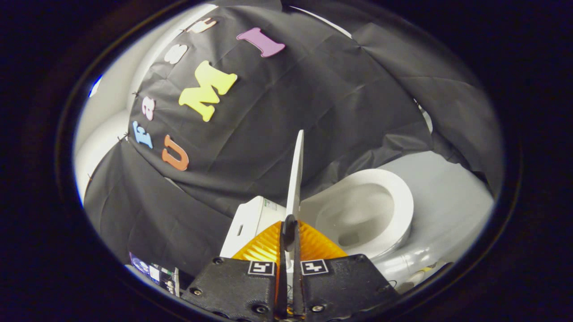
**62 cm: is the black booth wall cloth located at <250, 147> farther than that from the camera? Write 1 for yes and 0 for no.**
1

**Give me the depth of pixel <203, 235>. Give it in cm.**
105.4 cm from the camera.

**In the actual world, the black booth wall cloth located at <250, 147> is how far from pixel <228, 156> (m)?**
About 0.213 m apart.

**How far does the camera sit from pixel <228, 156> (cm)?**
104.1 cm.

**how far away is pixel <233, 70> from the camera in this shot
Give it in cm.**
Close to 63.8 cm.

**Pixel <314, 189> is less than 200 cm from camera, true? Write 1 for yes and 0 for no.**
1

